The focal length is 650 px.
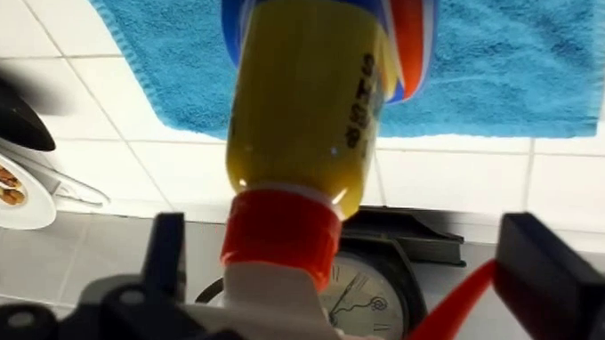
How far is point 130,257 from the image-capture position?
2.372 feet

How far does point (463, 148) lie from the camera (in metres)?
0.509

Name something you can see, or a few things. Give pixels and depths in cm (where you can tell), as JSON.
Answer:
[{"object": "red collar", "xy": [282, 235], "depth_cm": 17.6}, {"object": "red trigger", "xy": [439, 329]}]

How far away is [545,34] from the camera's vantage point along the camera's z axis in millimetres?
392

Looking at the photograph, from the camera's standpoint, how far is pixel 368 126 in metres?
0.191

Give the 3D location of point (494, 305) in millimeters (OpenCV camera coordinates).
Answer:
(171, 123, 619)

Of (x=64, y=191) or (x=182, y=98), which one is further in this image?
(x=64, y=191)

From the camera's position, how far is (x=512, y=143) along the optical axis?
0.494 metres

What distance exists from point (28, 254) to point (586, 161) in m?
0.602

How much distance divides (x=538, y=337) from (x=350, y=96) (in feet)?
0.255

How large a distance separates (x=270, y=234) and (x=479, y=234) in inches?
18.82

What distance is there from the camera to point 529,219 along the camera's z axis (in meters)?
0.161

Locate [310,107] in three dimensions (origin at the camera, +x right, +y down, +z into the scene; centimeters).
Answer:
(0.2, -1.8, 18.3)

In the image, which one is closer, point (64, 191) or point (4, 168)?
point (4, 168)

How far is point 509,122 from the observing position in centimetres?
46.3

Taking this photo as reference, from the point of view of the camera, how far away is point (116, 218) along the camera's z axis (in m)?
0.755

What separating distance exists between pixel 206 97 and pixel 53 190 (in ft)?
1.024

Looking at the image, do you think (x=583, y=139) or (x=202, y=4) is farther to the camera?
(x=583, y=139)
